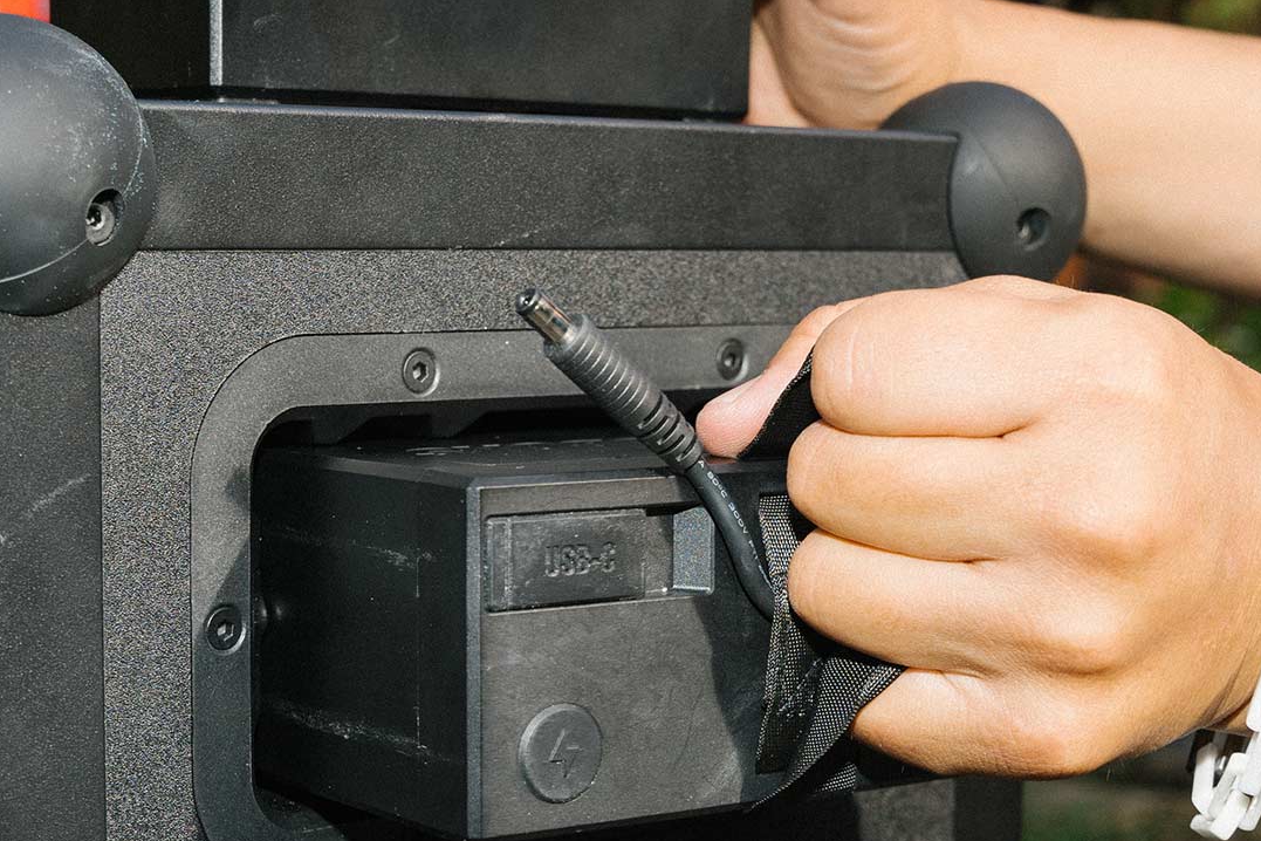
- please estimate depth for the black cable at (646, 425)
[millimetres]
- roughly 578mm
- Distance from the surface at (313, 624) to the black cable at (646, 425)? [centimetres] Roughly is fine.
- roughly 8cm
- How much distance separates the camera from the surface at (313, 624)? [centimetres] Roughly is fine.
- roughly 61cm
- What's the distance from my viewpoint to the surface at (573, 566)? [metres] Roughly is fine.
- roughly 0.58m
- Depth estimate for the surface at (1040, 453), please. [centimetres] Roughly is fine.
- roughly 59cm
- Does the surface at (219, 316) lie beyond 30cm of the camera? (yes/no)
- yes
